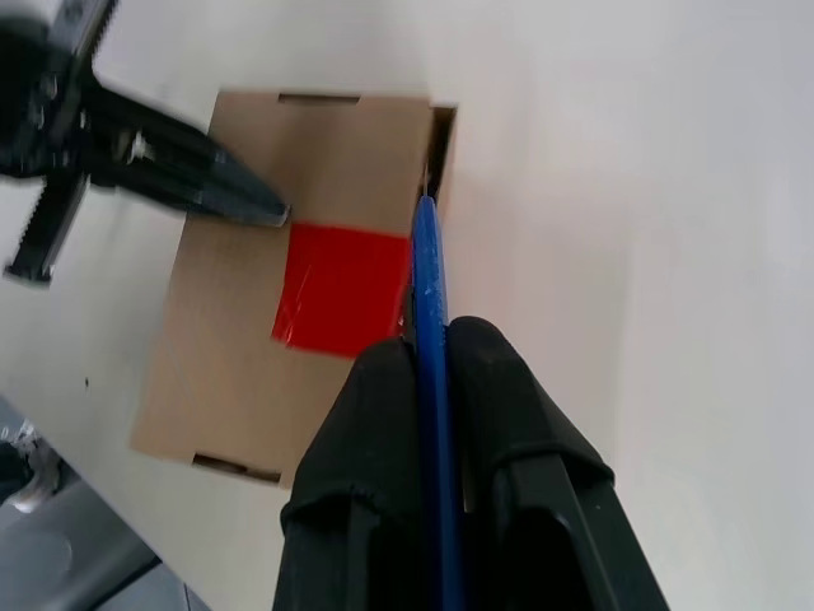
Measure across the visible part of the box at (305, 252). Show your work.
Actual size ≈ 13.9 cm
Endpoints: (250, 476), (345, 96)
Size in pixels = √((345 - 250)² + (476 - 96)²) = 392 px
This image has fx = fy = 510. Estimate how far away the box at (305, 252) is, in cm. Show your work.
Depth = focal length · actual size / size in pixels = 510 · 13.9 / 392 = 18.1 cm
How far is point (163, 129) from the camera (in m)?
0.164
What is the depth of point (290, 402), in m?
0.173
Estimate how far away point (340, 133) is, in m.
0.186
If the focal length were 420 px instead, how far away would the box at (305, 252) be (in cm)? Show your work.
Depth = focal length · actual size / size in pixels = 420 · 13.9 / 392 = 14.9 cm
